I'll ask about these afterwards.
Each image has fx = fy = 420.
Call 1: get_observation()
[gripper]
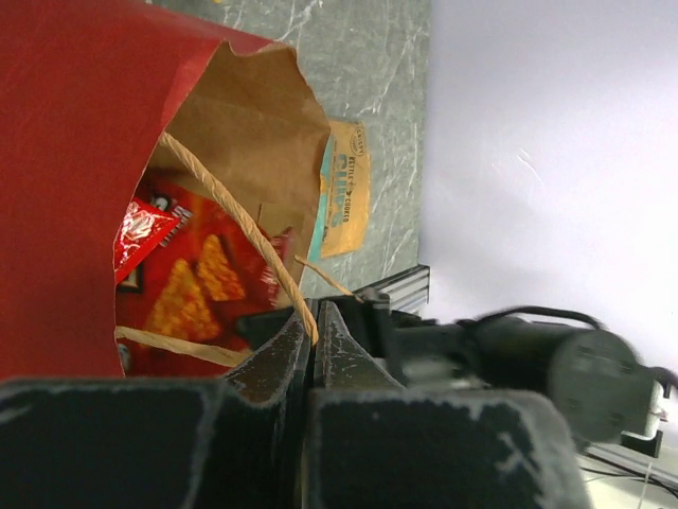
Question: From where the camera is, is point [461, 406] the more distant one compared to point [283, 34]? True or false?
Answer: False

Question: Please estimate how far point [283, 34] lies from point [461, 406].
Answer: Approximately 59.9 cm

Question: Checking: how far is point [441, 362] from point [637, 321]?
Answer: Approximately 67.9 cm

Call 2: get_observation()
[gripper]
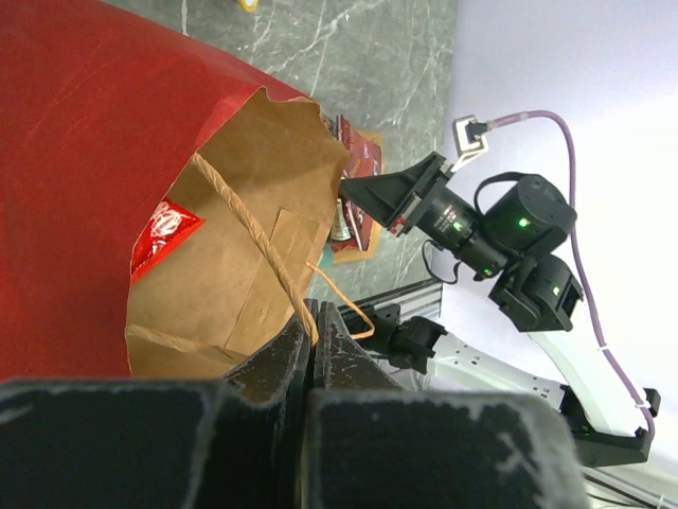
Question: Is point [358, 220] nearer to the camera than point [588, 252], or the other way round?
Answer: Point [358, 220]

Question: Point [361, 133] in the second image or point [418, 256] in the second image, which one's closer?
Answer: Point [361, 133] in the second image

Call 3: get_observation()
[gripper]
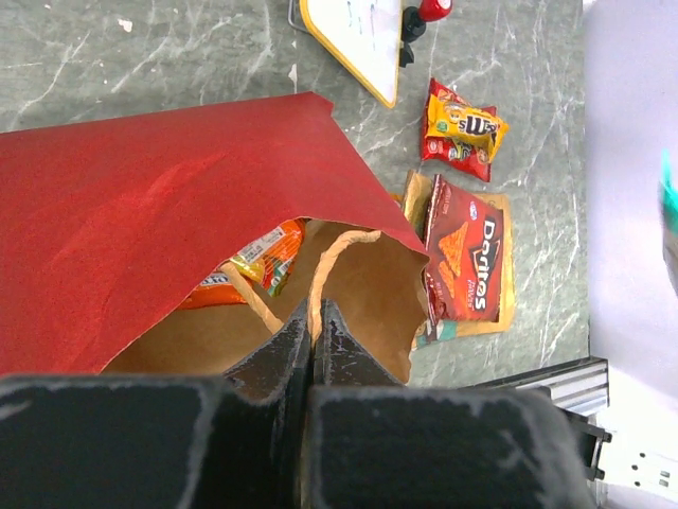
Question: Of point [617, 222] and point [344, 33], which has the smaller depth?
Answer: Point [344, 33]

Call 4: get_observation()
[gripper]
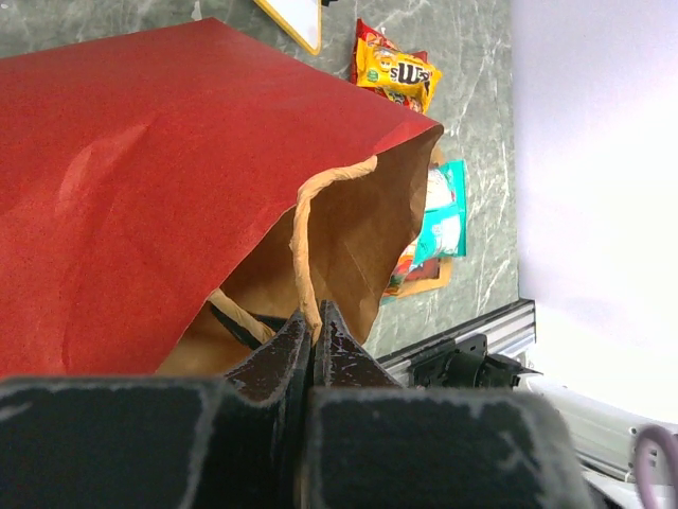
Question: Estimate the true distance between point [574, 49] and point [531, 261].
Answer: Approximately 39.8 cm

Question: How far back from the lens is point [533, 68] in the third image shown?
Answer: Approximately 70.8 cm

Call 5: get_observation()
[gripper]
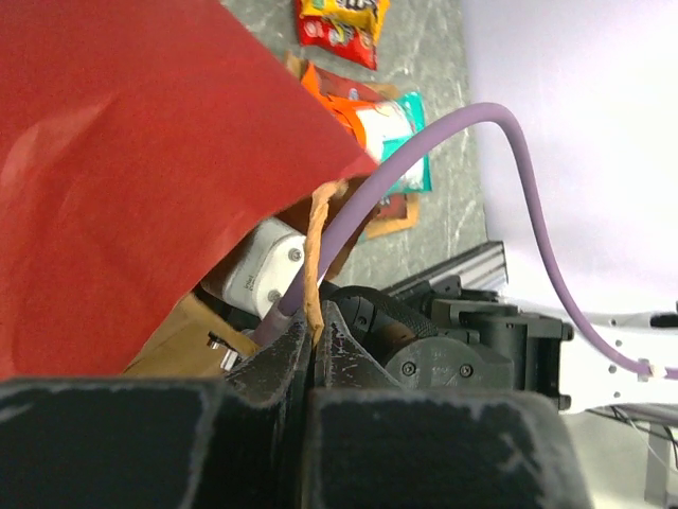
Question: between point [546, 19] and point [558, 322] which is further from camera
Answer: Point [546, 19]

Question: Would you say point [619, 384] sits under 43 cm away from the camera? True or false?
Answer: True

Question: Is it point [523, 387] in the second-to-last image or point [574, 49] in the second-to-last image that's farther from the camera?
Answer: Point [574, 49] in the second-to-last image

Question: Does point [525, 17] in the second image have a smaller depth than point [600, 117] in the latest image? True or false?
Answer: False

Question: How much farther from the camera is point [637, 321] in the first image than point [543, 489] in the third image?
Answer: 71.7 cm

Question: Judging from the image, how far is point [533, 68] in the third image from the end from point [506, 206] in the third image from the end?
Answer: Approximately 25.5 cm

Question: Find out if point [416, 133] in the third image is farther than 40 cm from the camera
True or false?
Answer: True

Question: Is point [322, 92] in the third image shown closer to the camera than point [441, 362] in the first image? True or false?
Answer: False

